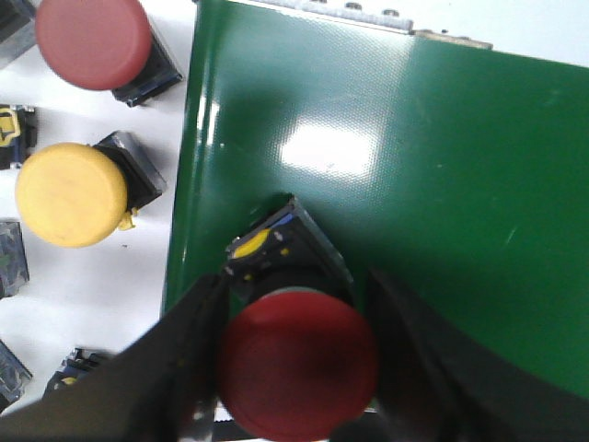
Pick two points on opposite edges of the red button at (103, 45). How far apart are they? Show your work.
Actual size ≈ 3.7 cm
Opposite edges: (39, 45), (150, 45)
Size in pixels = 150 − 39 = 111 px
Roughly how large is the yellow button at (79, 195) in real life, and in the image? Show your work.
Actual size ≈ 3.8 cm
Opposite edges: (16, 195), (126, 195)
Size in pixels = 126 − 16 = 110 px
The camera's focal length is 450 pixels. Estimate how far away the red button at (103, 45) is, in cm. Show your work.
Distance = focal length × actual size / size in pixels = 450 × 3.7 / 111 = 15.0 cm
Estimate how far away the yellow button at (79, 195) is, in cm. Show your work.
Distance = focal length × actual size / size in pixels = 450 × 3.8 / 110 = 15.5 cm
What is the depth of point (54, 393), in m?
0.066
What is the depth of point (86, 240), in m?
0.168
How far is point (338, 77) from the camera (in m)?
0.170
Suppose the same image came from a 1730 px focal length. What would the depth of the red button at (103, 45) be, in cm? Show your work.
Distance = focal length × actual size / size in pixels = 1730 × 3.7 / 111 = 57.7 cm
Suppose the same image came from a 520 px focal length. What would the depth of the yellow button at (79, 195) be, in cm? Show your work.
Distance = focal length × actual size / size in pixels = 520 × 3.8 / 110 = 18.0 cm
